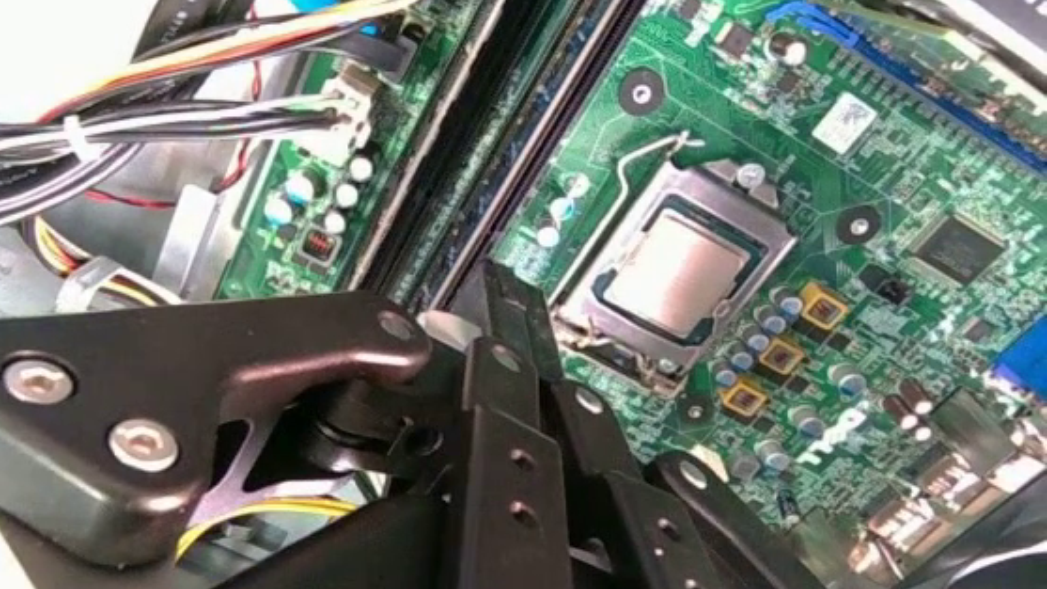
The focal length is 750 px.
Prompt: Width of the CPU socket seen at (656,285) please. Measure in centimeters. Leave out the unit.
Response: 6.6

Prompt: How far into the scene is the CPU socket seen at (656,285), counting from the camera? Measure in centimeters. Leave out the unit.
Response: 21.9

